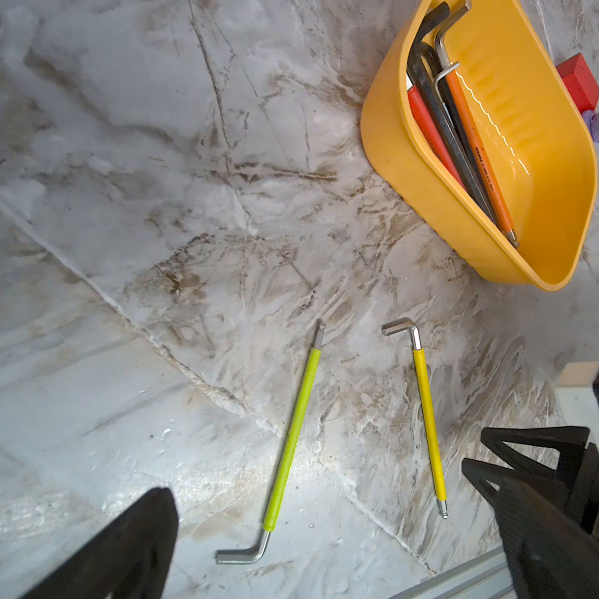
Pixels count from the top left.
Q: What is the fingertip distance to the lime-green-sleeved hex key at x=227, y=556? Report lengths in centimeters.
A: Approximately 18 centimeters.
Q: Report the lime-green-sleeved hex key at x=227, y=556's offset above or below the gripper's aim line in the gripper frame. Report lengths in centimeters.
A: Down by 15 centimeters.
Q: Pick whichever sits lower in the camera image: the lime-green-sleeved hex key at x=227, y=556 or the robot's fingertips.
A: The lime-green-sleeved hex key at x=227, y=556.
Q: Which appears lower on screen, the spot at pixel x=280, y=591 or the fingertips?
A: The spot at pixel x=280, y=591.
